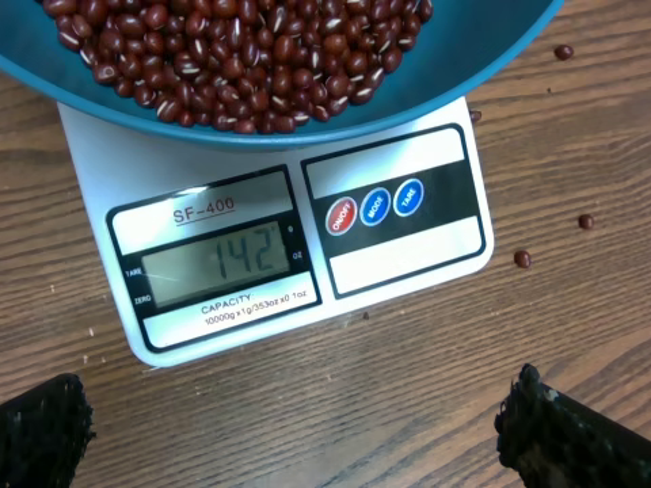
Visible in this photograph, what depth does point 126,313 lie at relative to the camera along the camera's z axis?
15.7cm

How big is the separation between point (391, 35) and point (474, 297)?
4.63 inches

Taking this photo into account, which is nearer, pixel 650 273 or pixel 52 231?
pixel 52 231

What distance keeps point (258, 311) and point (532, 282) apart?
0.419 ft

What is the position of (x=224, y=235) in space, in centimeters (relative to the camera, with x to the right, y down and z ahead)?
(-3.8, -0.3, 16.3)

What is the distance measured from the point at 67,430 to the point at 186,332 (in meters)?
0.076

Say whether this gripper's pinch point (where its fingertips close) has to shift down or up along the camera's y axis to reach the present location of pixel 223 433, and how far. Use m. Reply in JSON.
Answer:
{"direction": "down", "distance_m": 0.043}

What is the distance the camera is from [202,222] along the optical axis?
0.527 ft

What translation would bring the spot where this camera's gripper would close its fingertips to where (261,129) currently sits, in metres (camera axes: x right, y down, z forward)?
(-0.015, -0.070, 0.041)

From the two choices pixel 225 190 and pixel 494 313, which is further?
pixel 494 313

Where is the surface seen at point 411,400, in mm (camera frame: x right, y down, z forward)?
(37, 68, 194)

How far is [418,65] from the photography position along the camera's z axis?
0.141 metres

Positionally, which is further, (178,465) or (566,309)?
(566,309)

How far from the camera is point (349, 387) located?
0.188 meters

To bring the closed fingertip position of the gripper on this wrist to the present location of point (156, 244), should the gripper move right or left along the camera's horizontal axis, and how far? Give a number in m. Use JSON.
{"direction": "left", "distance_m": 0.056}

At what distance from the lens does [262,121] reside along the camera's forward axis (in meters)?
0.136

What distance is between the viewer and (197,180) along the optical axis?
0.523 feet

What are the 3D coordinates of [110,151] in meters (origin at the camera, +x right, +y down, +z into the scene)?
(-0.076, -0.033, 0.153)

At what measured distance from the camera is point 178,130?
0.264 feet

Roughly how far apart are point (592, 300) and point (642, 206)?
54mm

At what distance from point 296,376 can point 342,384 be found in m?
0.020

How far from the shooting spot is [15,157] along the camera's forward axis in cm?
16.6

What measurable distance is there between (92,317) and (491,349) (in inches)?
6.74

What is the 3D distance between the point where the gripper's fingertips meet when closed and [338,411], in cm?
10.0

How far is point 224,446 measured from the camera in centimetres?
17.7

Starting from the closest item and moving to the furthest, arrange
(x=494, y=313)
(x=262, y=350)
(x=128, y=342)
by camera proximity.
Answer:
(x=128, y=342), (x=262, y=350), (x=494, y=313)

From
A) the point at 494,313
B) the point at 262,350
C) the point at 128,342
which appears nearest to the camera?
the point at 128,342
